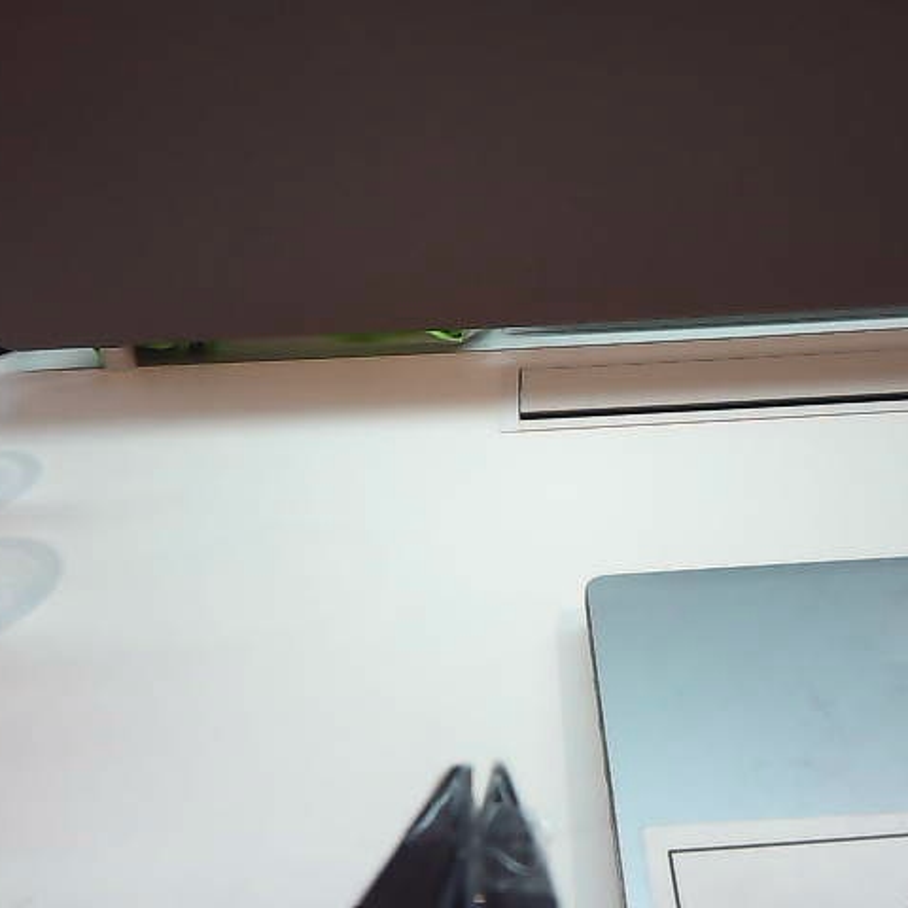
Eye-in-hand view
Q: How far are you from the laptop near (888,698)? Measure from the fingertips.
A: 24.4 cm
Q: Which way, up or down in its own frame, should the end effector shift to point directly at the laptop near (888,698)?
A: down
